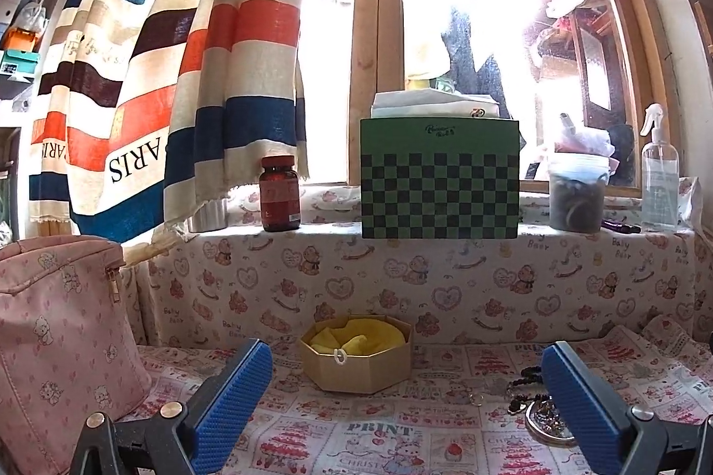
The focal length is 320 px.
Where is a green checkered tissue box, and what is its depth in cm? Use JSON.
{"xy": [440, 178], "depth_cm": 33.0}
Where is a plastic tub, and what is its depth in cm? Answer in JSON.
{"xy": [578, 194], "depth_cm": 37.0}
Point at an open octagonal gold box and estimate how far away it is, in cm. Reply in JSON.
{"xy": [356, 357], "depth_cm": 27.9}
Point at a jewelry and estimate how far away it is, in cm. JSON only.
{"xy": [539, 404], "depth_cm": 25.4}
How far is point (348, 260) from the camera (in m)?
0.380
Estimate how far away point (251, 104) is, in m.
0.329
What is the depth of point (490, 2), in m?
0.694
